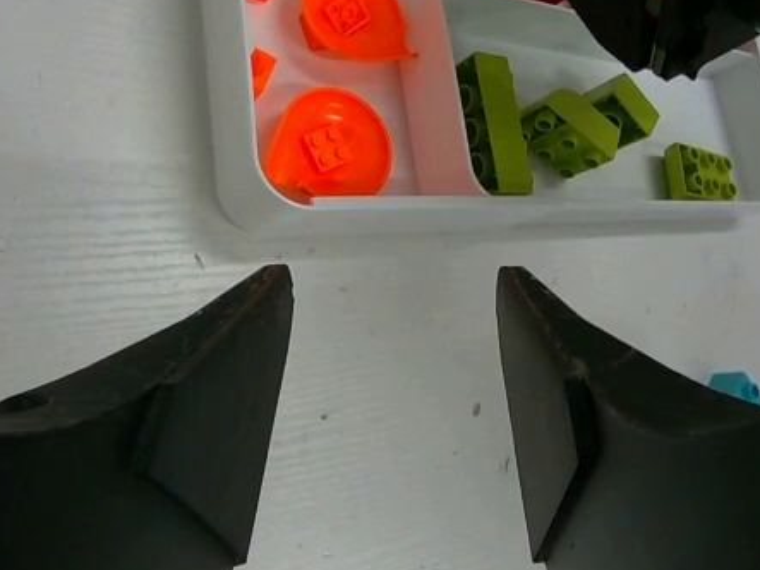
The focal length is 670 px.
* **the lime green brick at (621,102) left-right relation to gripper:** right
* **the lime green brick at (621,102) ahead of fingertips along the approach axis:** 6.9 inches
